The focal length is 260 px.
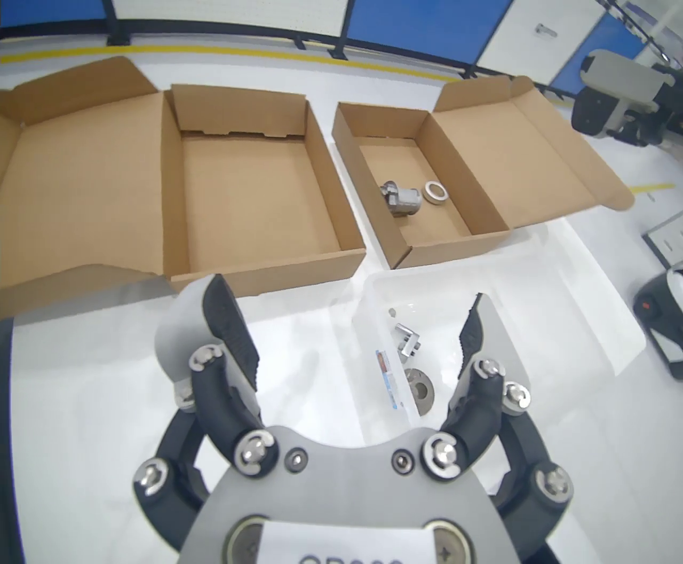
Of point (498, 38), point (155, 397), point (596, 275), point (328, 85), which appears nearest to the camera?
point (155, 397)

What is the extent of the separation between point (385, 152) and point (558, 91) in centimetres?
340.8

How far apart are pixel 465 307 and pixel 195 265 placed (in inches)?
15.68

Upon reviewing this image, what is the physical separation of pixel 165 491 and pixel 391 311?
1.070 feet

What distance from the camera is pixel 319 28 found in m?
1.371

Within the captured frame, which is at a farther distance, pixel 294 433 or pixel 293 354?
pixel 293 354

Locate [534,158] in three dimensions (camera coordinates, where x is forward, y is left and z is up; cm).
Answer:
(46.1, -37.2, 23.5)

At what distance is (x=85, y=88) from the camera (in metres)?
0.286

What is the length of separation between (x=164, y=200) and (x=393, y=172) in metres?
0.387

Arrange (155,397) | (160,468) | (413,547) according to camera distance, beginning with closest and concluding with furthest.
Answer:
(413,547) → (160,468) → (155,397)

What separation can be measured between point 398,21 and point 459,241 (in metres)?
2.081

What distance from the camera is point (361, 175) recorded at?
40.8 cm

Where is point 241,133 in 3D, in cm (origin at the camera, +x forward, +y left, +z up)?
(42.9, 16.5, 25.8)

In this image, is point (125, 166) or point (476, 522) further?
point (125, 166)

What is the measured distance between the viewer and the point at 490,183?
17.02 inches

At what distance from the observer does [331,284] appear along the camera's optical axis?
0.354 metres

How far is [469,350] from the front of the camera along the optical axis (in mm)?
98

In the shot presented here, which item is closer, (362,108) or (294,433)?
(294,433)

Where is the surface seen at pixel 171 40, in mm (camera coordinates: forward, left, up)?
(1039, 742, 1082)

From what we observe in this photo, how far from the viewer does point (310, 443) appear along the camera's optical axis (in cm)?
6.2

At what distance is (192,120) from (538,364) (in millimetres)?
656

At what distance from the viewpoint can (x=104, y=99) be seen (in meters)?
0.310

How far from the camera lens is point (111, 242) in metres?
0.247
